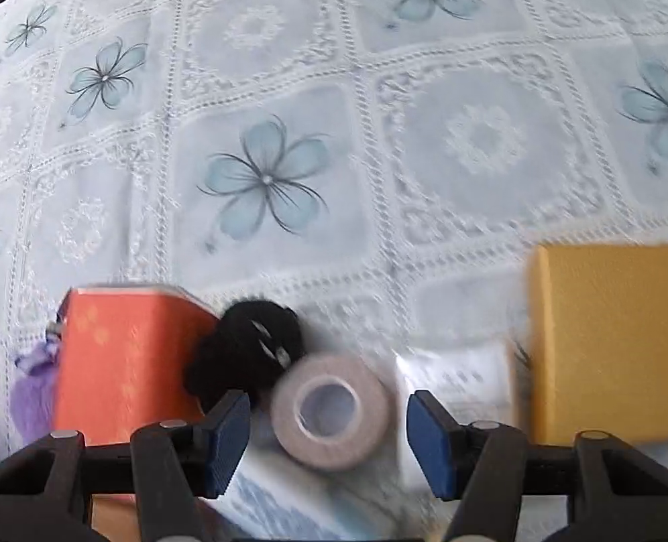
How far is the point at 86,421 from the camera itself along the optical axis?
0.614ft

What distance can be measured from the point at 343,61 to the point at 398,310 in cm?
16.6

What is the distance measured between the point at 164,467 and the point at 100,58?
388 millimetres

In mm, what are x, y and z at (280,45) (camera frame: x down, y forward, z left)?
(-155, 318, 36)

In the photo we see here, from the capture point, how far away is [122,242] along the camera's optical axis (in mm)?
290

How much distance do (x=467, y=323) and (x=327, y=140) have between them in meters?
0.131

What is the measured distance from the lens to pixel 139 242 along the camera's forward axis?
0.287 m

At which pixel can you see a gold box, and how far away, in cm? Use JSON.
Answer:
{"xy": [626, 345], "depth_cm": 18.1}

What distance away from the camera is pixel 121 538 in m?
0.163

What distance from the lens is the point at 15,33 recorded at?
16.56 inches

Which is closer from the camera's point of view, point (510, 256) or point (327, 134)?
point (510, 256)

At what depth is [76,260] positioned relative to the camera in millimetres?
294

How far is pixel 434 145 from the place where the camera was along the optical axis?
26.9cm

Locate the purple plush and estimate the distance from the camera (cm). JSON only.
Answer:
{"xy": [35, 398], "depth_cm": 22.4}

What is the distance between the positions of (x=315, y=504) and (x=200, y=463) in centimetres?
9.2

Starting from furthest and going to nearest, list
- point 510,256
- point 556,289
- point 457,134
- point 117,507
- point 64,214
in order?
point 64,214 > point 457,134 > point 510,256 > point 556,289 > point 117,507

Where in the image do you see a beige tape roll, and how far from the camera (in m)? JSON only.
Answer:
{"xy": [330, 419], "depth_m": 0.210}

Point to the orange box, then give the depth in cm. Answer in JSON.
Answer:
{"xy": [123, 365], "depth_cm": 19.3}

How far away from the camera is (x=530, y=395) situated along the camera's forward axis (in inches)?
8.01

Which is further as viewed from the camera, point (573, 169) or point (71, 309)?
point (573, 169)

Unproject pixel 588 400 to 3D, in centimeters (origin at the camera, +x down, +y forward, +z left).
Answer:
(5.1, 17.8, -10.2)

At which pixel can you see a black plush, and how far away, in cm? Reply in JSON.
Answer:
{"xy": [253, 352], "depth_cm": 20.9}
